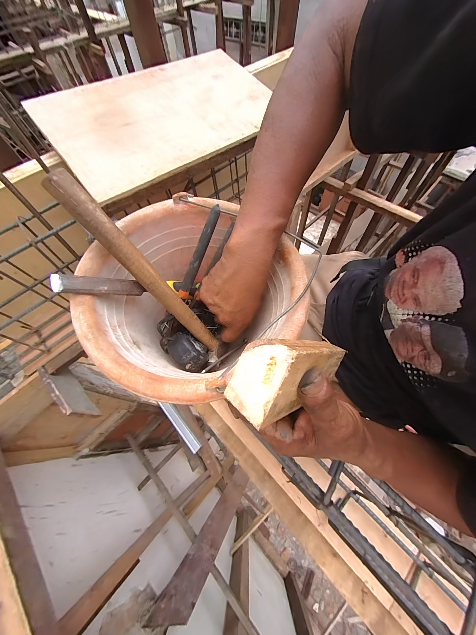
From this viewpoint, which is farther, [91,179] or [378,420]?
[91,179]

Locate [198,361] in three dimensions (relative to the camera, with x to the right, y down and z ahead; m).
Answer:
(-0.056, 0.062, 0.308)

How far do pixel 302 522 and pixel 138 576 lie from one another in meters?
1.092

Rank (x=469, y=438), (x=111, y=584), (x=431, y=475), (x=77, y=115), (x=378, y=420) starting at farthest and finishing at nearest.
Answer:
(x=111, y=584), (x=77, y=115), (x=378, y=420), (x=431, y=475), (x=469, y=438)

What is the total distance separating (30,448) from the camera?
0.993m

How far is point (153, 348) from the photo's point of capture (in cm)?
31.6

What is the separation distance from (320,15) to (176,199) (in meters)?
0.218

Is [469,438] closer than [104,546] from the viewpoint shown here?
Yes

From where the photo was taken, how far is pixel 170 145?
1.954 feet

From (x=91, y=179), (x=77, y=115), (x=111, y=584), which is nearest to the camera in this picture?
(x=91, y=179)

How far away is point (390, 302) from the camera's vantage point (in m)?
0.269

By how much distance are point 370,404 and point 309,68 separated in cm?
45.2

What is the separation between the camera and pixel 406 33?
0.544 feet

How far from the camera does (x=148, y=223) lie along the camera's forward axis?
288 millimetres

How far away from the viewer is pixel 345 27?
188 mm

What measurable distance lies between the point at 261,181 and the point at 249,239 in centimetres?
6.2

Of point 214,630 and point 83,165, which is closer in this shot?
point 83,165

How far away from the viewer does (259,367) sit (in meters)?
0.146

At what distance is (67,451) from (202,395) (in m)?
1.479

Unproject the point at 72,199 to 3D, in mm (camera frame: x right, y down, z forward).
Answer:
(-159, -113, 210)

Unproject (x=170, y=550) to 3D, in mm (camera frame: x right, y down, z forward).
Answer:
(-407, 1406, 1327)

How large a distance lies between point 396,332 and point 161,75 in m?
0.979

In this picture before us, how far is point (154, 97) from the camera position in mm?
652
